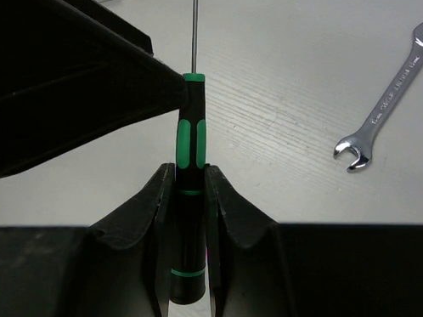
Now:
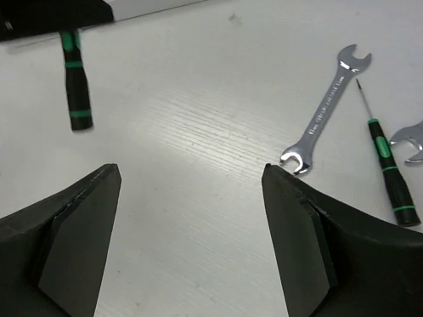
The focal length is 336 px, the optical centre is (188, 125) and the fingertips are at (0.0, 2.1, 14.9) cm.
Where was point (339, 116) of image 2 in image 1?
[409, 103]
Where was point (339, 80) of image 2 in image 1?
[413, 61]
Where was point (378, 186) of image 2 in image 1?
out of view
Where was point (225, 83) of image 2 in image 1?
[275, 60]
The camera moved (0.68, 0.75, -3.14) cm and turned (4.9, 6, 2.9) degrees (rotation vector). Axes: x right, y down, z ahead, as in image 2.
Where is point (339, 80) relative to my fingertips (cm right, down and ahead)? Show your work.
Same point in image 1: (413, 61)
Lens distortion: small, but the parallax is too slight for a reliable depth
Depth ≈ 34.1 cm
Right of the camera = (x - centre x) * depth / focal length = (339 - 188) * 34.1 / 336 = 15.3 cm
Down from the camera = (y - centre y) * depth / focal length = (80 - 125) * 34.1 / 336 = -4.6 cm
Offset = (right, down, depth) - fingertips = (15.3, -4.6, 34.1) - (0.0, 2.1, 14.9) = (15.3, -6.7, 19.2) cm
Between the fingers? no
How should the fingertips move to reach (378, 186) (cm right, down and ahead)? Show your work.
Same point in image 1: out of view, so can't triangulate
Depth ≈ 29.1 cm
Right of the camera ≈ 16.6 cm
Down from the camera ≈ 5.4 cm
Offset = (right, down, depth) - fingertips = (16.6, 5.4, 29.1) - (0.0, 2.1, 14.9) = (16.6, 3.3, 14.2) cm
Between the fingers? no
